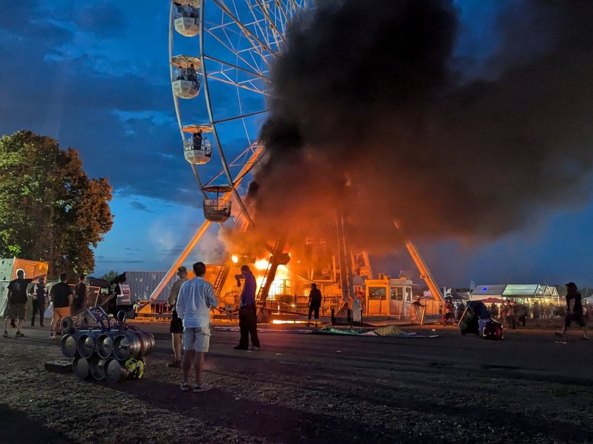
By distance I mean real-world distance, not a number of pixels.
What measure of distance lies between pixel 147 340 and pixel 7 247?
24.5 m

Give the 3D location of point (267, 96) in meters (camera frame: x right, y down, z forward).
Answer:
(-1.37, -5.94, 24.04)

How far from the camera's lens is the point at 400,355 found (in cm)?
881

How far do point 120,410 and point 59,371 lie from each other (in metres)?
2.36

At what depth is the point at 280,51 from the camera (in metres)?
23.9

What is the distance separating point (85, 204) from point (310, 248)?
1320cm

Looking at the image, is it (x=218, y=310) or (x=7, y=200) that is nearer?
(x=218, y=310)

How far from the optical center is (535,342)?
11.8m

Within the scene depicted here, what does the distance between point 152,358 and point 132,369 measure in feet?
7.27

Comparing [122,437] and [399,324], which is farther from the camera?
[399,324]

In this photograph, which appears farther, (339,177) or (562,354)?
(339,177)

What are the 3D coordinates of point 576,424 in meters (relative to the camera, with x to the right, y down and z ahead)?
(2.31, 1.68, 4.20)

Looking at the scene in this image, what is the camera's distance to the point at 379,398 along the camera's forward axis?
5.11 metres

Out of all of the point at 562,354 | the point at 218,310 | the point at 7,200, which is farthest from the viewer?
the point at 7,200

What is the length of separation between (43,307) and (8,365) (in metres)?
7.98

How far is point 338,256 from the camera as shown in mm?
28935

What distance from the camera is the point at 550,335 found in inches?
560

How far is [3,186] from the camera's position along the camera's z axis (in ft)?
87.0

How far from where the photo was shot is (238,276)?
8.23 m

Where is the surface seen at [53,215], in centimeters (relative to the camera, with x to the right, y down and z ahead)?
(-1317, -33, 2741)

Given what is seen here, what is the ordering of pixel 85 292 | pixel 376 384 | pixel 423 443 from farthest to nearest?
pixel 85 292
pixel 376 384
pixel 423 443

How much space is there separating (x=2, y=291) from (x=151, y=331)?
10.3 m

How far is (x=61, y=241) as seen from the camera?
27.5 m
